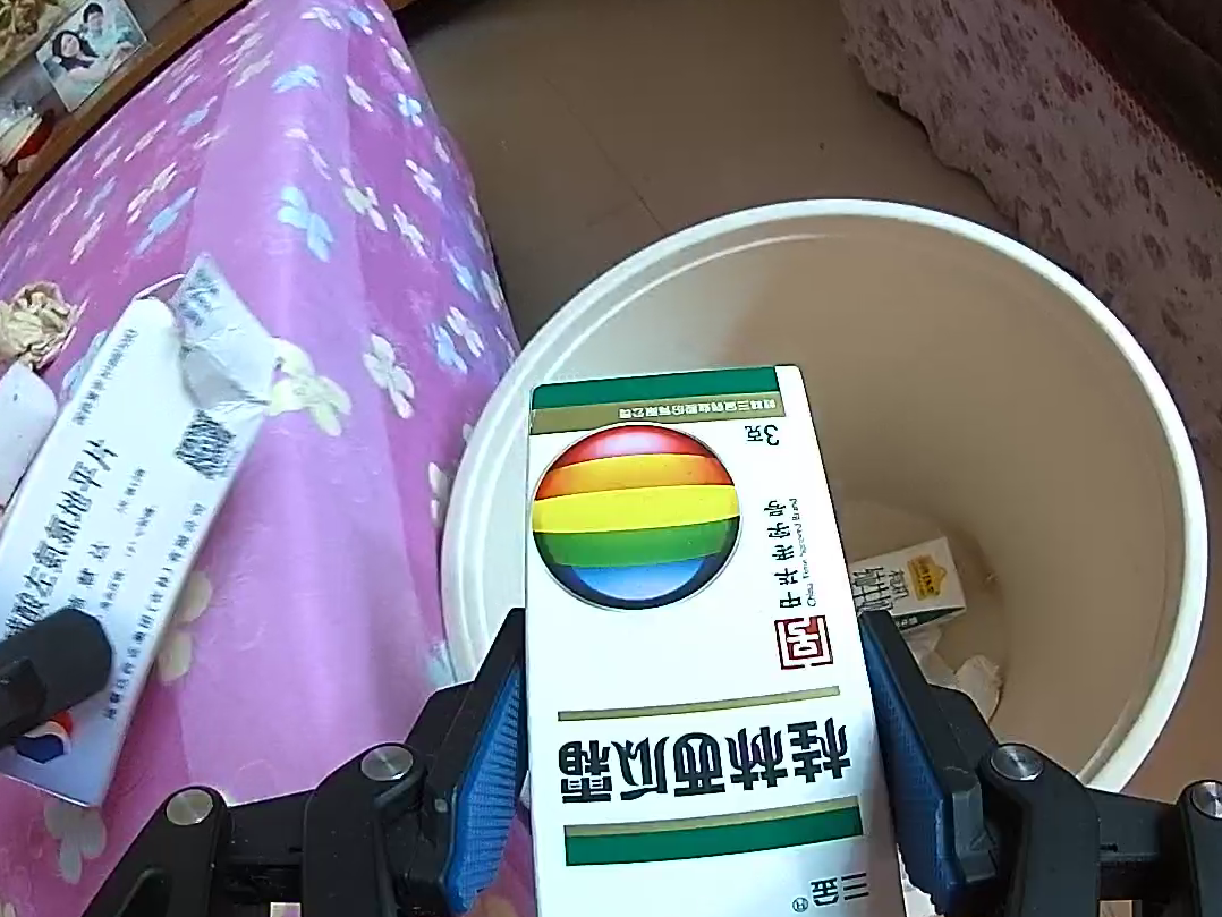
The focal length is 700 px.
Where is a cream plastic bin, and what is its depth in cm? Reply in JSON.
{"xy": [985, 406], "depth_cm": 30.1}
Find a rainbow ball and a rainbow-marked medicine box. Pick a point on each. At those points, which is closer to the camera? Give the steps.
Rainbow ball: at (633, 518), depth ≈ 10.9 cm
Rainbow-marked medicine box: at (709, 799), depth ≈ 8.6 cm
Depths: 8.6 < 10.9
Closer to the camera: rainbow-marked medicine box
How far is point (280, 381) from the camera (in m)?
0.19
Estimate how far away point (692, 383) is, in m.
0.12
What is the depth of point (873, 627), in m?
0.10
